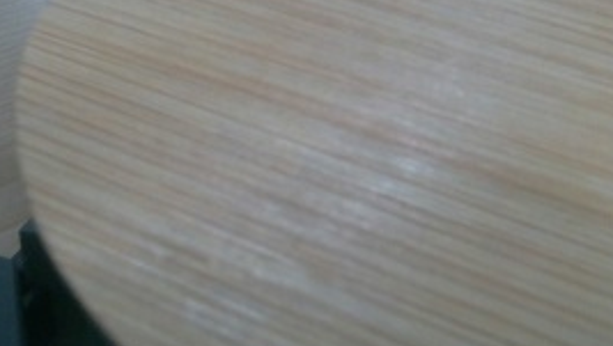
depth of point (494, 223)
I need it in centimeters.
I'd say 5.0 centimeters.
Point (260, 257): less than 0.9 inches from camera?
Nope.
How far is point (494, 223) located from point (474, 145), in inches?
Somewhere around 0.3 inches.
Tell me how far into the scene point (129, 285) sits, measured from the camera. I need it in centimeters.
Roughly 4.6 centimeters.
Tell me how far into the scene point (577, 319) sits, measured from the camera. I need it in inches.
The depth is 1.8 inches.
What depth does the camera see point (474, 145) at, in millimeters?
It's 54 millimeters away.
